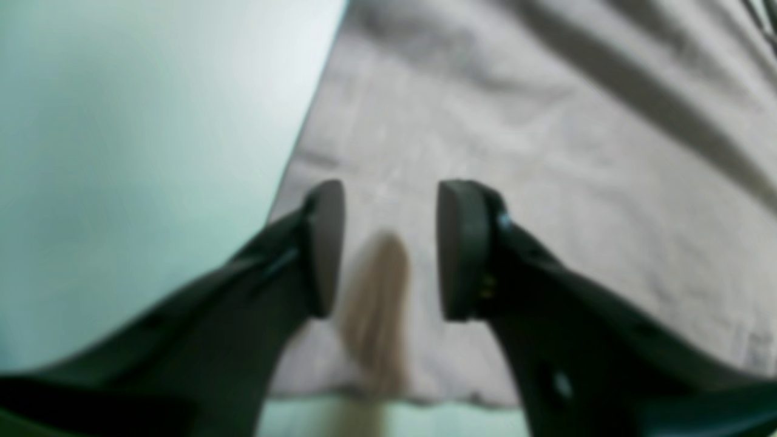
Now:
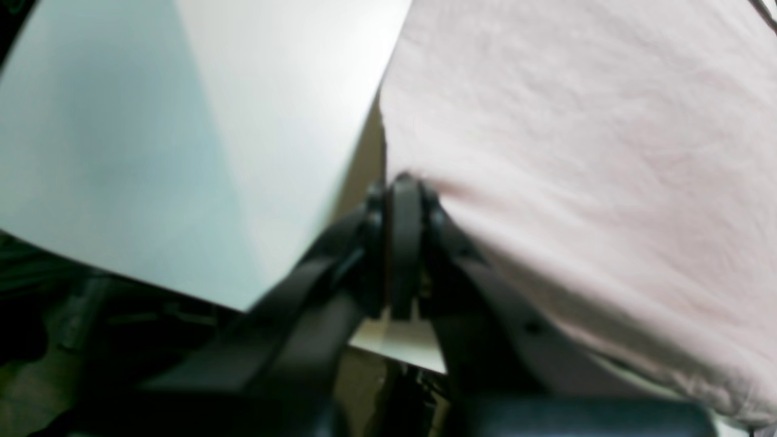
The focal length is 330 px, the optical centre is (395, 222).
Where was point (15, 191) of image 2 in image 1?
out of view
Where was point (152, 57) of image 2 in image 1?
out of view
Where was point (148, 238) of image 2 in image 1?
out of view
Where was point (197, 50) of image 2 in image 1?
out of view
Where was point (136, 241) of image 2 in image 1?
out of view
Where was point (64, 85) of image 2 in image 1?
out of view
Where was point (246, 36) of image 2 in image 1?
out of view
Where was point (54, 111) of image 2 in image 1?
out of view
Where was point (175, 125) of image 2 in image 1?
out of view
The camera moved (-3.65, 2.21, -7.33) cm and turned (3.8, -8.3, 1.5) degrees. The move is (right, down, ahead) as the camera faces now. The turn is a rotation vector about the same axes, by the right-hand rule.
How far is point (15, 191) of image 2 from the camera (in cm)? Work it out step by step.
In image 1: out of view, so can't triangulate
Depth by eye ≈ 15.0 cm
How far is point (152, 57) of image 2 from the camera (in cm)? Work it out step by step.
In image 1: out of view, so can't triangulate
Depth by eye ≈ 16.5 cm
